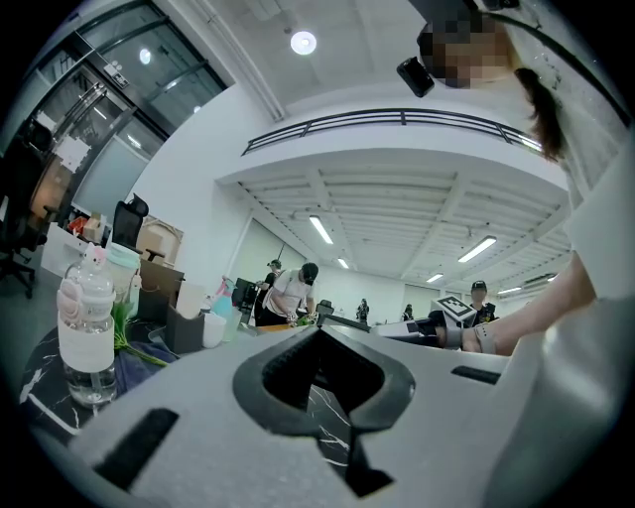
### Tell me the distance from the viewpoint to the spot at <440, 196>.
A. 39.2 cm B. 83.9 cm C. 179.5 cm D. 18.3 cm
C. 179.5 cm

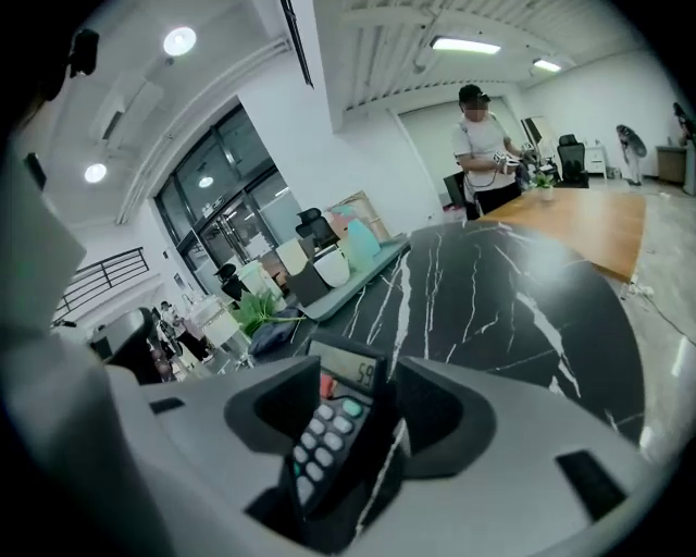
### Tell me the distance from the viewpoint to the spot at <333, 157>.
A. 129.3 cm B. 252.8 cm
B. 252.8 cm

